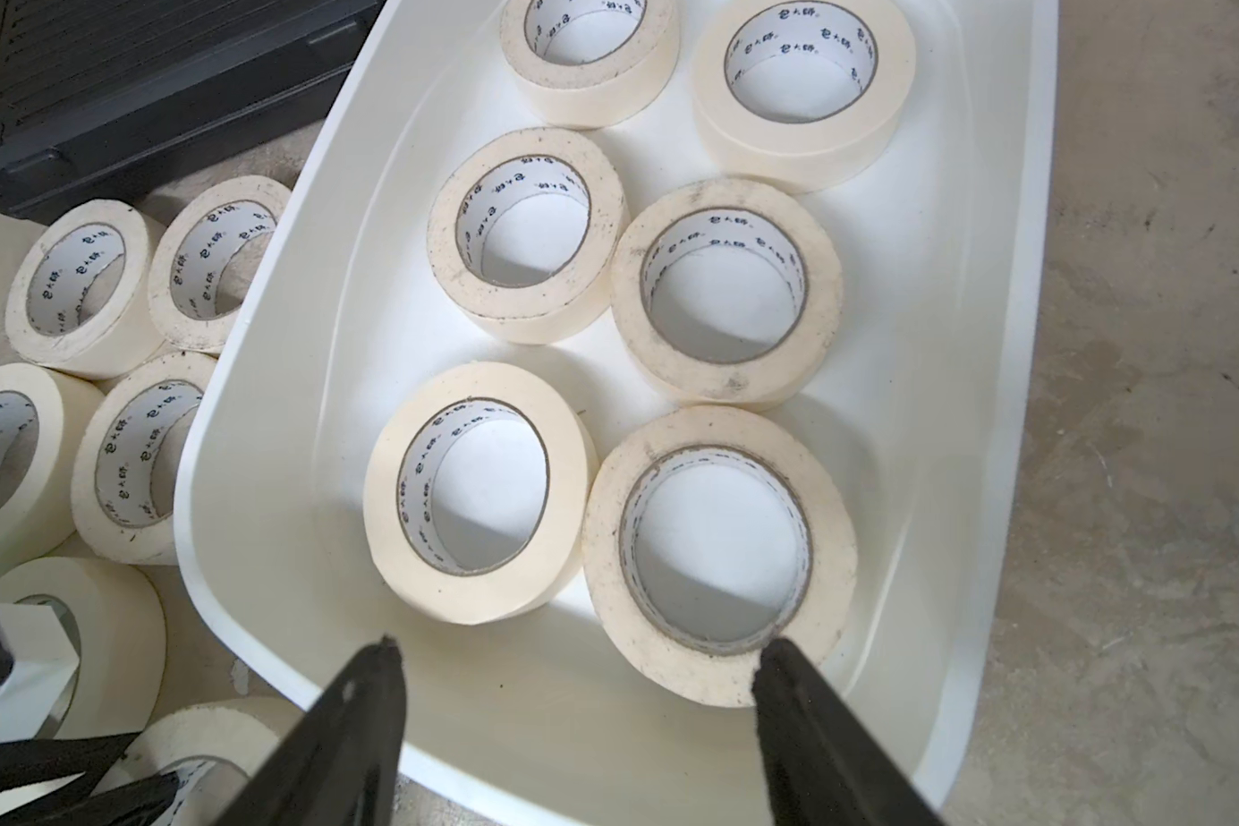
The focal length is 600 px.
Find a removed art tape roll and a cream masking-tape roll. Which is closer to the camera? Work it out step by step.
Removed art tape roll: pixel (702, 667), depth ≈ 24.5 cm
Cream masking-tape roll: pixel (803, 59), depth ≈ 37.7 cm
Comparison: 24.5 < 37.7
Answer: removed art tape roll
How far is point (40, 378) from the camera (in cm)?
38.7
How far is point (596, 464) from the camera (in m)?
0.305
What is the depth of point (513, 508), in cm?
32.2
